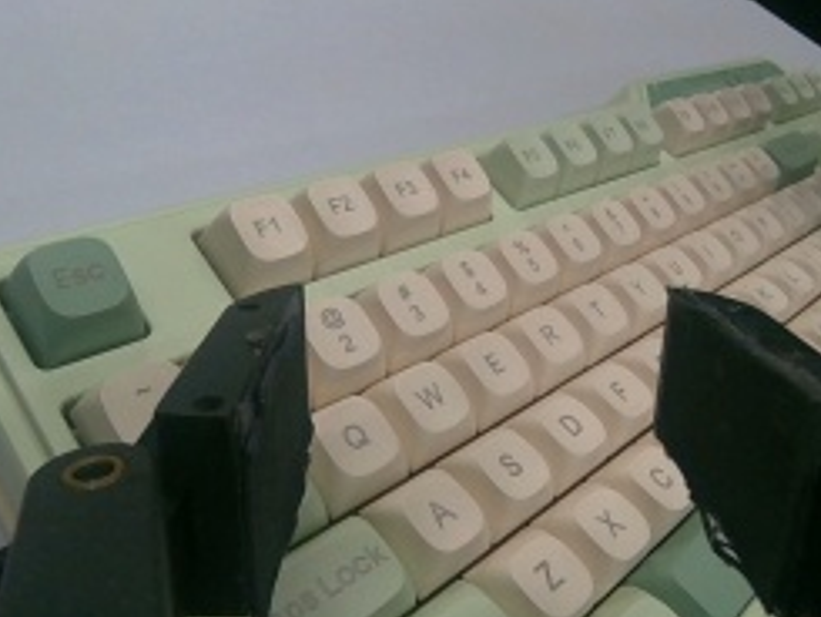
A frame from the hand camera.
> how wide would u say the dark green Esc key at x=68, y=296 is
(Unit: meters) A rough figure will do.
0.02 meters
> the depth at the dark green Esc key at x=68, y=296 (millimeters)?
118 millimeters
